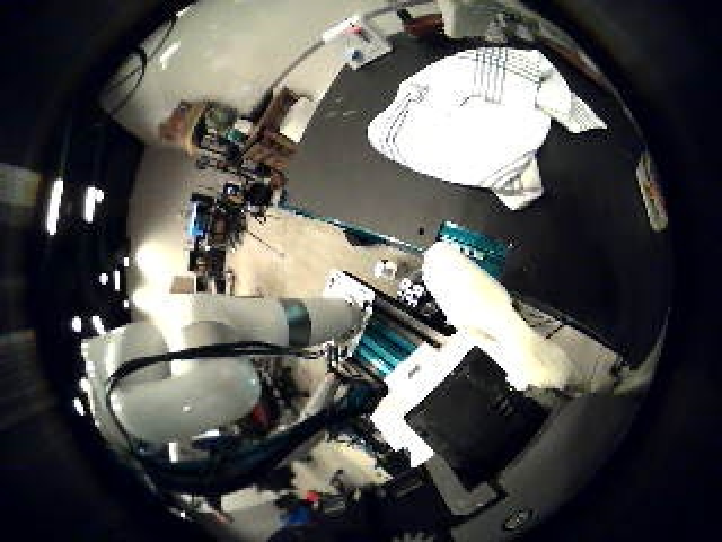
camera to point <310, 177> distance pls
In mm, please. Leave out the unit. 417
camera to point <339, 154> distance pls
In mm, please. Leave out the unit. 354
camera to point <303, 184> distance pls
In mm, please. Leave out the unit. 435
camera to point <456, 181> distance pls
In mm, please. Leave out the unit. 185
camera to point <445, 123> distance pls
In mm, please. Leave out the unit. 192
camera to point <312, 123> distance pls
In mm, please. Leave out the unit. 472
